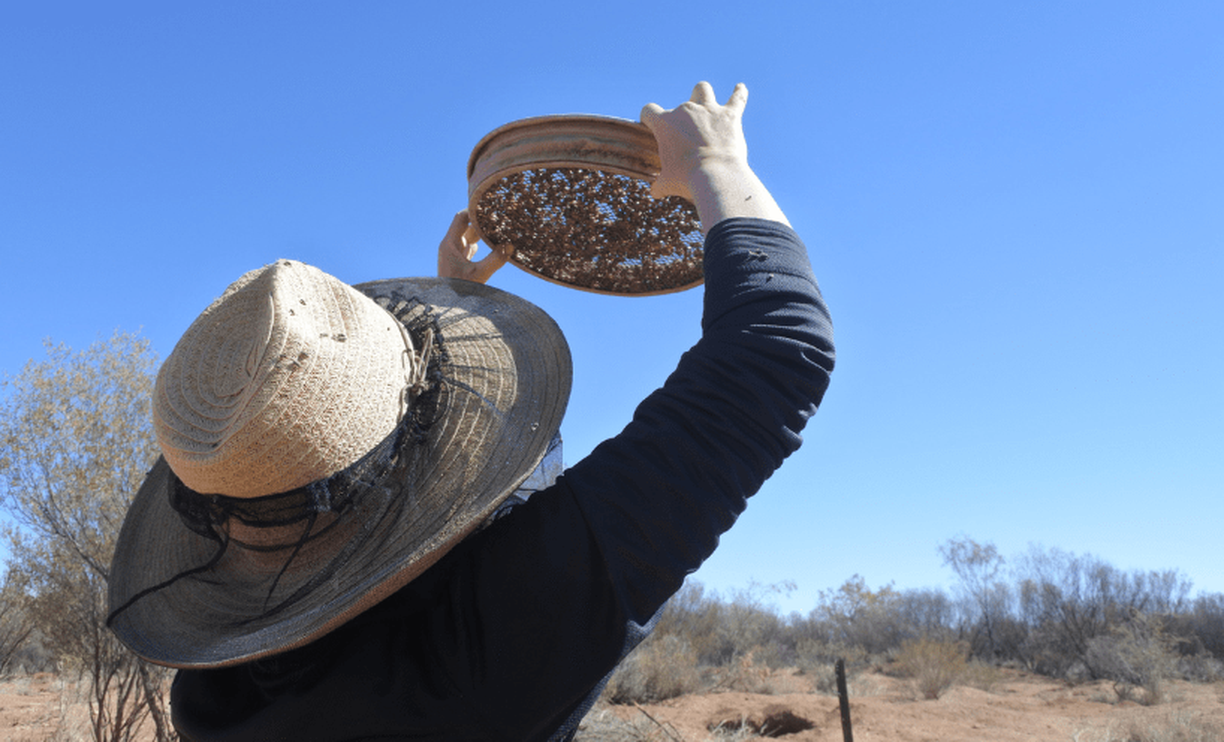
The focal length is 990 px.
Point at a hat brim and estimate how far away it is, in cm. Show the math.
Position in the image: (388, 530)
Opposite edges: (141, 655), (567, 346)
Size in pixels = sqrt((567 - 141)^2 + (655 - 346)^2) = 526 px
Physical size: about 39.7 cm
Depth = focal length * physical size / size in pixels = 990 * 39.7 / 526 = 74.7 cm
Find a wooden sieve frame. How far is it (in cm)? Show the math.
Position in the image: (563, 153)
Opposite edges: (467, 162), (662, 165)
Size in pixels = sqrt((662 - 467)^2 + (165 - 162)^2) = 195 px
Physical size: about 18.6 cm
Depth = focal length * physical size / size in pixels = 990 * 18.6 / 195 = 94.4 cm
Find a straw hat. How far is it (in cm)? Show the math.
Position in the image: (325, 454)
Opposite edges: (109, 620), (531, 305)
Size in pixels = sqrt((531 - 109)^2 + (620 - 305)^2) = 527 px
Physical size: about 38.4 cm
Depth = focal length * physical size / size in pixels = 990 * 38.4 / 527 = 72.1 cm
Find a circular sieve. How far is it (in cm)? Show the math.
Position in the image: (584, 207)
Opposite edges: (473, 150), (701, 264)
Size in pixels = sqrt((701 - 473)^2 + (264 - 150)^2) = 255 px
Physical size: about 28.8 cm
Depth = focal length * physical size / size in pixels = 990 * 28.8 / 255 = 111.8 cm
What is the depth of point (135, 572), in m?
0.859
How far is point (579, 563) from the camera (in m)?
0.606
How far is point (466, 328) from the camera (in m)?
0.839
